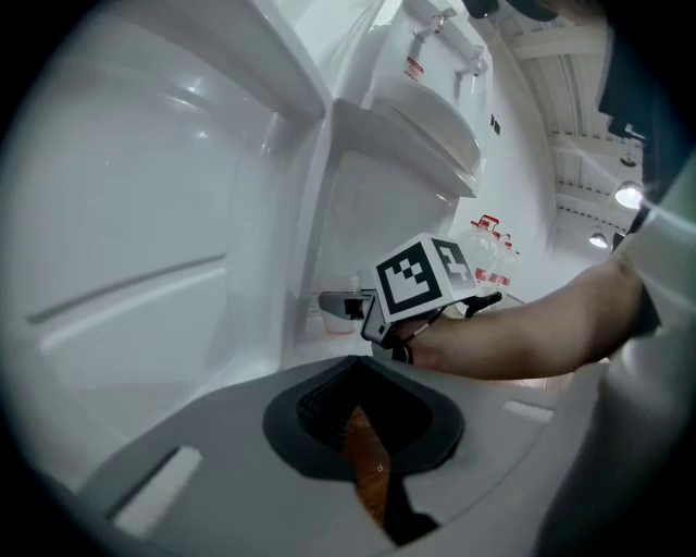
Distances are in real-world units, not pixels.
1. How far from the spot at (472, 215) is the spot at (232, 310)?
About 51.7 inches.
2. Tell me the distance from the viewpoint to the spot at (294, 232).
Close to 6.1 inches.
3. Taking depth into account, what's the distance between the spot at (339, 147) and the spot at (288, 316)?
About 8.5 inches.
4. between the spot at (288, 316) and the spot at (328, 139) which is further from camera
The spot at (288, 316) lies farther out.
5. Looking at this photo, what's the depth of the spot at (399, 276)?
Estimated at 5.7 inches.
